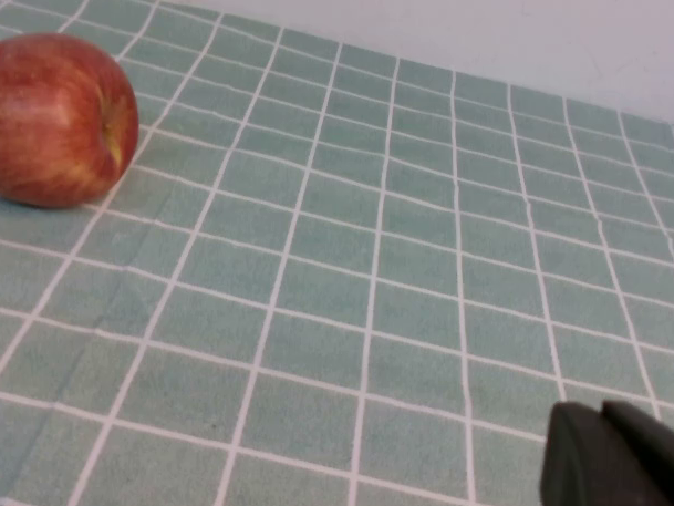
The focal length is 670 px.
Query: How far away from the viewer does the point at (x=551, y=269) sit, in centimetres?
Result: Estimated at 41.0 centimetres.
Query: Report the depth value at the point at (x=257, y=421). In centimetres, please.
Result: 28.9 centimetres or so.
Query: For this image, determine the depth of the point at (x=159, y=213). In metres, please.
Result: It's about 0.365 metres away.
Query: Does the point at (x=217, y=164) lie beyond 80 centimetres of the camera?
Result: No.
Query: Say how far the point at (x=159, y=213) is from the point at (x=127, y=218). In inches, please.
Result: It comes to 0.7 inches.
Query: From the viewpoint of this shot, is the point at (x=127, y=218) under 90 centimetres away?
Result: Yes.
